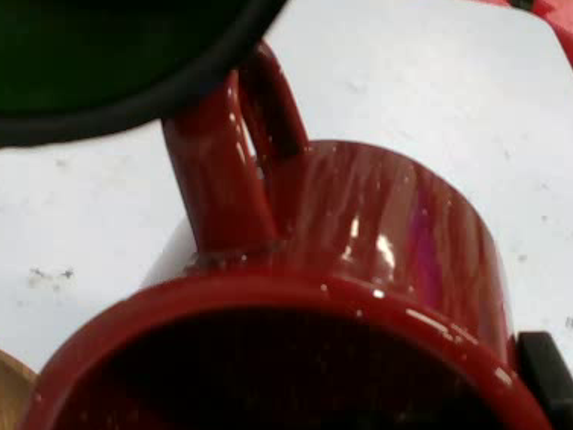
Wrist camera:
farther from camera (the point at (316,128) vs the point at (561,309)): The point at (316,128).
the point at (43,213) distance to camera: 42.7 cm.
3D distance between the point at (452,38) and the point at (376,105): 14.8 cm.
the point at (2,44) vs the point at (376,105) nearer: The point at (2,44).
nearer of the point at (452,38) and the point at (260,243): The point at (260,243).
